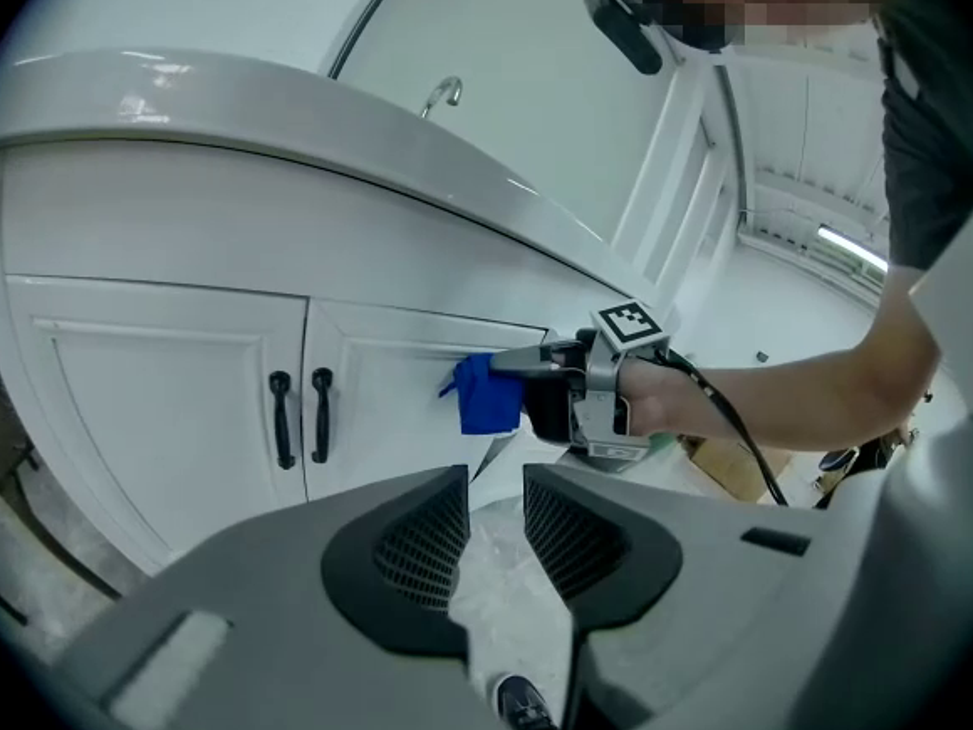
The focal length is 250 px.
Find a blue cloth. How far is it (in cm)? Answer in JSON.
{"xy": [489, 401], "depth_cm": 27.3}
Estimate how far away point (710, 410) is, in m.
0.195
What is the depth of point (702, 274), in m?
2.419
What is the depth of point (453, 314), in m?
0.259
